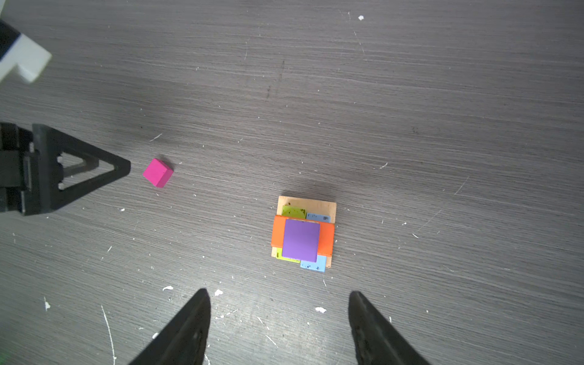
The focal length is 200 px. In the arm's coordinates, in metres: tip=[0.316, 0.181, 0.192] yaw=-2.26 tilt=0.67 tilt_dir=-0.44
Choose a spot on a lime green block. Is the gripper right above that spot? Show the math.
Lime green block: pixel (293, 210)
Where the gripper would land: (306, 250)
Offset right in the picture ≈ -0.011 m
Offset up in the picture ≈ 0.047 m
Picture right, in the arm's axes = (cos(yaw), sin(yaw)) = (cos(-2.26), sin(-2.26)) = (-0.636, -0.772)
Picture up, in the arm's axes = (-sin(yaw), cos(yaw)) = (0.772, -0.636)
Move = offset right * picture right + offset up * picture up = -0.011 * (-0.636, -0.772) + 0.047 * (0.772, -0.636) = (0.043, -0.021) m
Target = tip + move = (0.316, 0.181) + (0.043, -0.021) = (0.359, 0.160) m
Length of the move = sqrt(0.043^2 + (-0.021)^2) = 0.048 m
Lined up (within 0.02 m)? 0.048 >= 0.02, so no
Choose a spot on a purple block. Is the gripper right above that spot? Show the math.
Purple block: pixel (300, 240)
Where the gripper would land: (306, 250)
Offset right in the picture ≈ 0.003 m
Offset up in the picture ≈ 0.020 m
Picture right, in the arm's axes = (cos(yaw), sin(yaw)) = (cos(-2.26), sin(-2.26)) = (-0.636, -0.772)
Picture up, in the arm's axes = (-sin(yaw), cos(yaw)) = (0.772, -0.636)
Move = offset right * picture right + offset up * picture up = 0.003 * (-0.636, -0.772) + 0.020 * (0.772, -0.636) = (0.014, -0.015) m
Target = tip + move = (0.316, 0.181) + (0.014, -0.015) = (0.330, 0.166) m
Length of the move = sqrt(0.014^2 + (-0.015)^2) = 0.021 m
Lined up (within 0.02 m)? 0.021 >= 0.02, so no
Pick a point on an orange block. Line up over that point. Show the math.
Orange block: pixel (327, 236)
Where the gripper would land: (306, 250)
Offset right in the picture ≈ 0.025 m
Offset up in the picture ≈ 0.021 m
Picture right, in the arm's axes = (cos(yaw), sin(yaw)) = (cos(-2.26), sin(-2.26)) = (-0.636, -0.772)
Picture up, in the arm's axes = (-sin(yaw), cos(yaw)) = (0.772, -0.636)
Move = offset right * picture right + offset up * picture up = 0.025 * (-0.636, -0.772) + 0.021 * (0.772, -0.636) = (0.000, -0.033) m
Target = tip + move = (0.316, 0.181) + (0.000, -0.033) = (0.316, 0.148) m
Length of the move = sqrt(0.000^2 + (-0.033)^2) = 0.033 m
Lined up to begin with (within 0.02 m)? 0.033 >= 0.02, so no
